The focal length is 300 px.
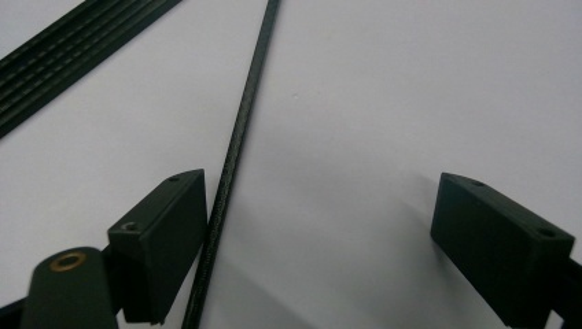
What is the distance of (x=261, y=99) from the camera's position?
0.127 m

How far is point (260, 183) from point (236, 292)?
0.127 ft

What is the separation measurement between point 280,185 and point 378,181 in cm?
3.7

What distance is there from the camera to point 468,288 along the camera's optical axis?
0.323 feet

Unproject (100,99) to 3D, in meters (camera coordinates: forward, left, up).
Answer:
(0.126, 0.080, 0.028)

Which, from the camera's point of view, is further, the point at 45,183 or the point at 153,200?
the point at 45,183

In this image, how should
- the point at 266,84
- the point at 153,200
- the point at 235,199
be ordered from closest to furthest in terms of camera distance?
1. the point at 153,200
2. the point at 235,199
3. the point at 266,84

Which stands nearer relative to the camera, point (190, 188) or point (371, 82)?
point (190, 188)

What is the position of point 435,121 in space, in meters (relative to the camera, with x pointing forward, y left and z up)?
(0.125, -0.062, 0.019)

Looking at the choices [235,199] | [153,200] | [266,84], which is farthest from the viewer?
[266,84]

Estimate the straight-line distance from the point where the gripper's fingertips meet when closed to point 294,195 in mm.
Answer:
8

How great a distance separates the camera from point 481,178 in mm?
115

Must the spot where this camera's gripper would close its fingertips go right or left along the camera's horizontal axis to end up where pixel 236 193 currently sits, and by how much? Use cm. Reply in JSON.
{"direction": "left", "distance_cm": 2.9}

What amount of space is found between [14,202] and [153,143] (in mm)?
52

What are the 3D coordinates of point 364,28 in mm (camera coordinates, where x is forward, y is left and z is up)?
(145, -37, 67)

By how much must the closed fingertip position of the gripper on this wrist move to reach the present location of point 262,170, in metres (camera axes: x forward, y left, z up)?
(0.002, 0.019, 0.006)

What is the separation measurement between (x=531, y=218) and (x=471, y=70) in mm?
95

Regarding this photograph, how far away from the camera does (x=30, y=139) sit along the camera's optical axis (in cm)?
11.8

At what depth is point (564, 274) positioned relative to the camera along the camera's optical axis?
0.060 metres

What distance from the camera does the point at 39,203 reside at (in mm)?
108

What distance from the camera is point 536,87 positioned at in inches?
5.25

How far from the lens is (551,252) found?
59mm

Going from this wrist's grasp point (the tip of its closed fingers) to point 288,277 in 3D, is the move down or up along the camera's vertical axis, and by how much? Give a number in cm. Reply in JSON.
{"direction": "down", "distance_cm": 3.0}

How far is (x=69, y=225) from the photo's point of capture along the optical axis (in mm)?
105

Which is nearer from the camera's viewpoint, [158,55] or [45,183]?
[45,183]

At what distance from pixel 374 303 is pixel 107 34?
157mm

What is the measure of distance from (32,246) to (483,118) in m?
0.180
